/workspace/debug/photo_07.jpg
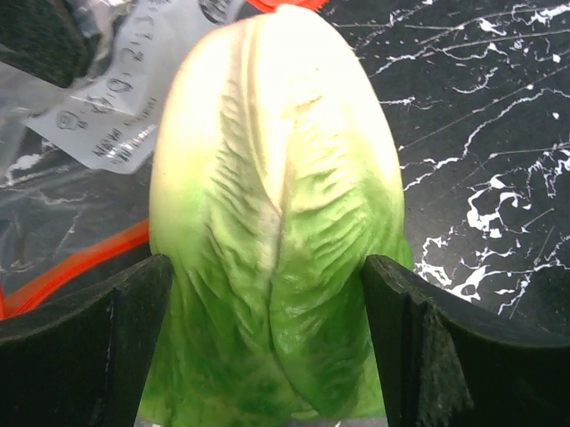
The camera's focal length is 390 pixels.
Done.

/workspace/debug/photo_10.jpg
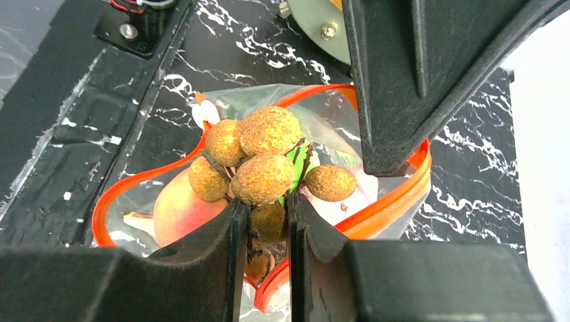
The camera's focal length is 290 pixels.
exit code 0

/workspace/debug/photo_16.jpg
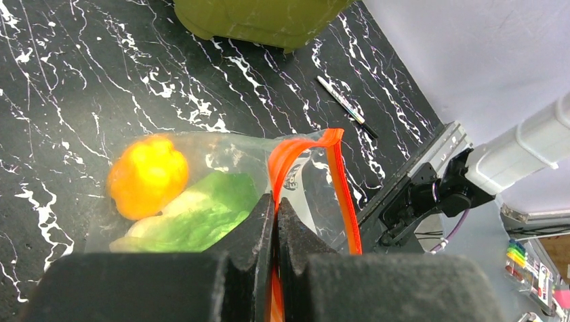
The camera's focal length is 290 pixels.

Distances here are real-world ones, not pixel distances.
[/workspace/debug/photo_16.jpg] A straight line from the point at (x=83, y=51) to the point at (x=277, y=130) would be 27.4 centimeters long.
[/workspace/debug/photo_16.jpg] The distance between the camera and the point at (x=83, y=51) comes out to 35.2 centimeters.
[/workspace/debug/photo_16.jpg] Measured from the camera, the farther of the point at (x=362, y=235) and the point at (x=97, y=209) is the point at (x=362, y=235).
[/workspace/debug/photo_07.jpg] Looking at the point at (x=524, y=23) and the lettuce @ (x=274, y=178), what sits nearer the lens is the lettuce @ (x=274, y=178).
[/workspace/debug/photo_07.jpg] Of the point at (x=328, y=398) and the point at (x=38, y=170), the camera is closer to the point at (x=328, y=398).
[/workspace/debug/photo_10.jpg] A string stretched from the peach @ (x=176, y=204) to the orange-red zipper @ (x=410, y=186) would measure 12.6 centimeters.
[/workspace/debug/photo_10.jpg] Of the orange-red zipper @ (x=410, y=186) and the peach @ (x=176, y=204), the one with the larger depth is the peach.
